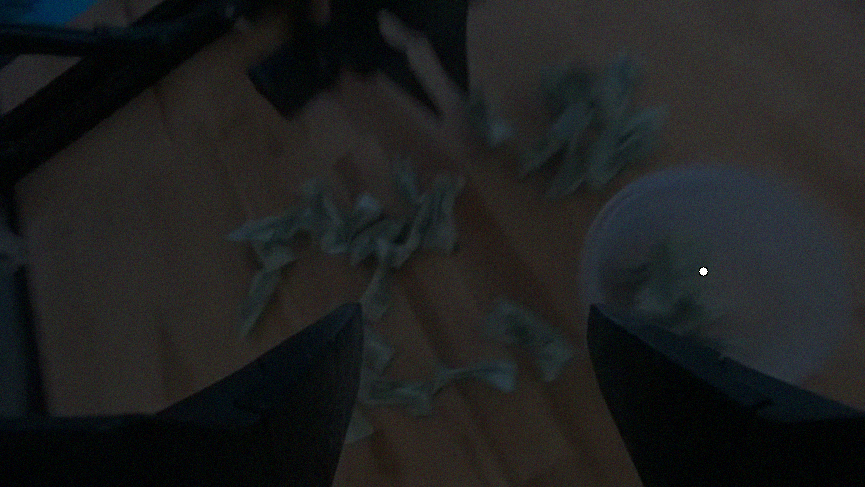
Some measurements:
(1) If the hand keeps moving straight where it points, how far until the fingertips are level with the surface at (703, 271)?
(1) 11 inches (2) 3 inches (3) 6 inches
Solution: 3
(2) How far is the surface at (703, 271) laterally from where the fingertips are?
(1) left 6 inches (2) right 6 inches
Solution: 2
